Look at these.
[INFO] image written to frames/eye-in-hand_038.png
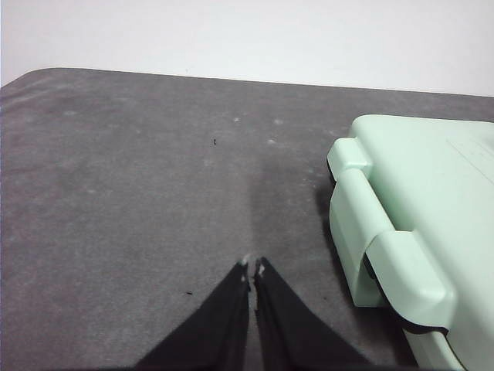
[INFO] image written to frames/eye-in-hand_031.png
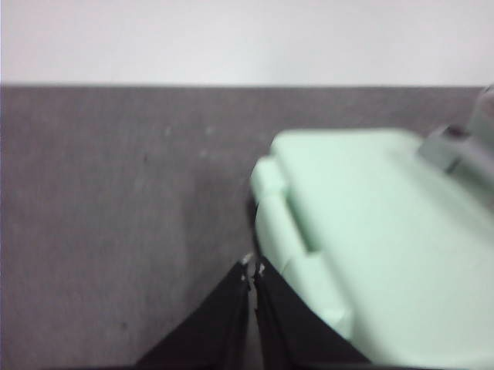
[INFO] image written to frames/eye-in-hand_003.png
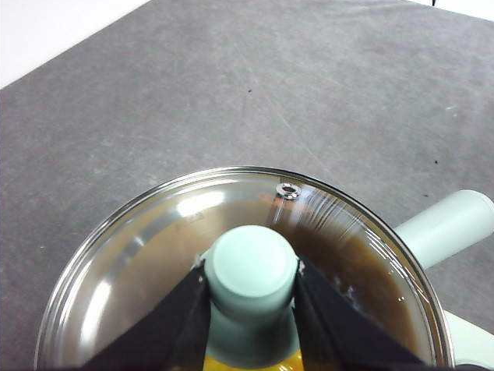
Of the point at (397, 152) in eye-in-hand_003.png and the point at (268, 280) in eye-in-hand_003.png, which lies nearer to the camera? point at (268, 280) in eye-in-hand_003.png
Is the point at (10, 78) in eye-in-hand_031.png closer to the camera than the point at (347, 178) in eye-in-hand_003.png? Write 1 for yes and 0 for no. 0
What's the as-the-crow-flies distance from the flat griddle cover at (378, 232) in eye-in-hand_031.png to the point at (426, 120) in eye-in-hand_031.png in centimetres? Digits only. 48.5
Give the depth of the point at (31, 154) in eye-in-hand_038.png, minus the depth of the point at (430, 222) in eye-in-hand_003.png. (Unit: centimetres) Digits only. 20.6
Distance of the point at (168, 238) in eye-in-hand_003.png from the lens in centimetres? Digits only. 16.7
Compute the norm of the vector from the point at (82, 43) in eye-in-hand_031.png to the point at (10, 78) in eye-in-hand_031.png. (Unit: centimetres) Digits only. 14.6
